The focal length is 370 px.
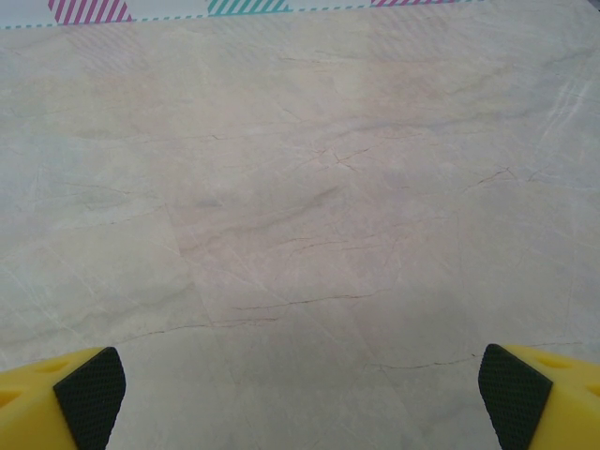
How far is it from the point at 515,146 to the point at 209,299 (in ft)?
0.669

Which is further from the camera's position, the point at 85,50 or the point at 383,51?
the point at 85,50

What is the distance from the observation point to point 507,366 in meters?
0.081

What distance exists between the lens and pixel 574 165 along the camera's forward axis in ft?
0.706

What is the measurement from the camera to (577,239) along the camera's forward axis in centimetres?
18.4

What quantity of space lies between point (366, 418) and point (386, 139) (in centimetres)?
16.6

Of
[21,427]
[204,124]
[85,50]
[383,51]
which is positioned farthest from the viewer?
[85,50]

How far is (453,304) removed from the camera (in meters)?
0.168

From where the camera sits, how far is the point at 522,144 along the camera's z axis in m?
0.229

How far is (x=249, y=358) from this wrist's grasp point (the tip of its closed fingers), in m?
0.073

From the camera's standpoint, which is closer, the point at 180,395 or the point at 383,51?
the point at 180,395

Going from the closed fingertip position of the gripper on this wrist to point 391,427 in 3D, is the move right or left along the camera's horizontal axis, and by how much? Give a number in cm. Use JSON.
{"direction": "right", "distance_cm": 3.5}

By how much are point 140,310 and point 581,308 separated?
0.203m

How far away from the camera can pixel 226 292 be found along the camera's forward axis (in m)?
0.180

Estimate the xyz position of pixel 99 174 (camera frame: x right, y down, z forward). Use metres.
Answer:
(-0.126, -0.033, 0.236)

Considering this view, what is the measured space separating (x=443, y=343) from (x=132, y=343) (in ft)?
0.454

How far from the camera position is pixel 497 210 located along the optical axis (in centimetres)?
19.9

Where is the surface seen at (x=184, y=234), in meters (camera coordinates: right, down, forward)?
(-0.061, 0.005, 0.203)

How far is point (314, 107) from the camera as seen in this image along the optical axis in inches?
10.40

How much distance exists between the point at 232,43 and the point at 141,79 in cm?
8.7

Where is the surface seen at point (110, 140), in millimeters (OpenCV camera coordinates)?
(-130, -61, 257)

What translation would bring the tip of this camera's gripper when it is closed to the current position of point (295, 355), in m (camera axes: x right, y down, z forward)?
(-0.001, 0.021, 0.066)

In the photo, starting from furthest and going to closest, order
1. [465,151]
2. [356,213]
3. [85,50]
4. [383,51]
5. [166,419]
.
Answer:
[85,50] → [383,51] → [465,151] → [356,213] → [166,419]

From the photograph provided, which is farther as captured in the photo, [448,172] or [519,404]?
[448,172]

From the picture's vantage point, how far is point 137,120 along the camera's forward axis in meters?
0.269

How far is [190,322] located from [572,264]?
0.184m

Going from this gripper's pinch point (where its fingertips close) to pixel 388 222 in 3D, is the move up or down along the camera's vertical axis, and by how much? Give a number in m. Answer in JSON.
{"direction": "up", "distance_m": 0.037}
